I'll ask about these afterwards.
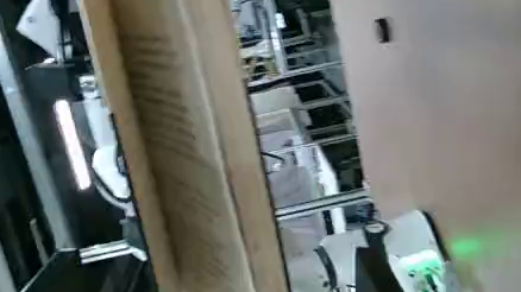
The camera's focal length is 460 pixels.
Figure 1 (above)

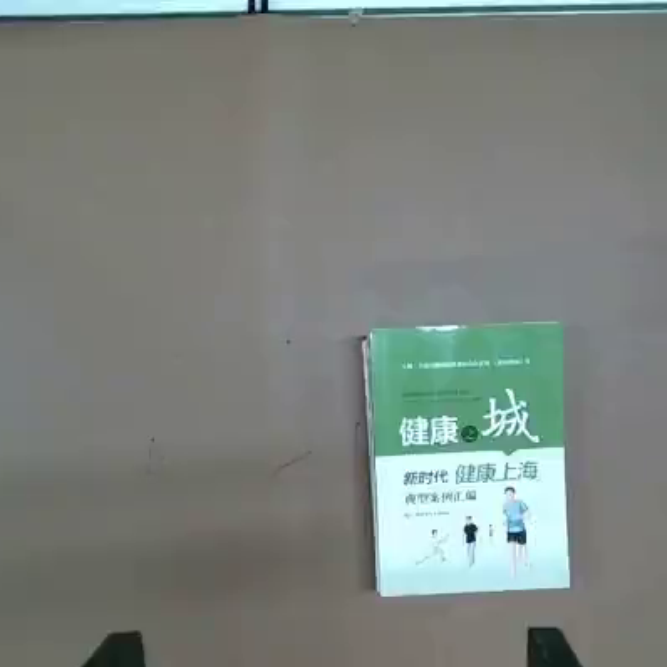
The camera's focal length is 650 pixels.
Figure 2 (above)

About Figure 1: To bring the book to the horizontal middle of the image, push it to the right.
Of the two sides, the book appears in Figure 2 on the right.
